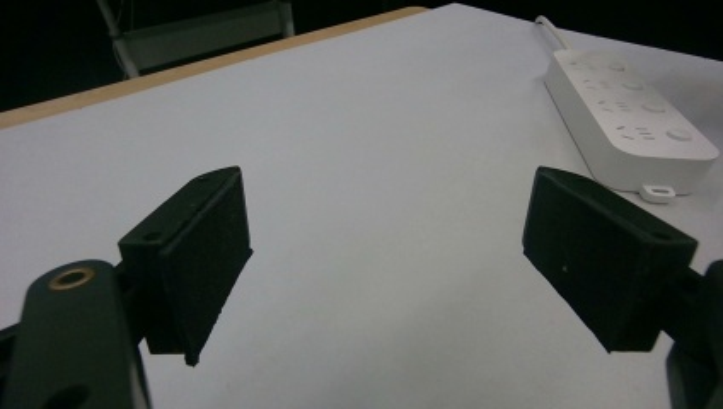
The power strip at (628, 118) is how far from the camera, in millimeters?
About 286 millimeters.
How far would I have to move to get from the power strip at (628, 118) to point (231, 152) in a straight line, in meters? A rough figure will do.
About 0.32 meters.
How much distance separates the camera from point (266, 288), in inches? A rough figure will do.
About 8 inches.
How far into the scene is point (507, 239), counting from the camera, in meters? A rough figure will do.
About 0.24 meters.
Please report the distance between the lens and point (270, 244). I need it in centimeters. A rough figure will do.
About 24 centimeters.
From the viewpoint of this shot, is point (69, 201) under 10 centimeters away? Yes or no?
No.
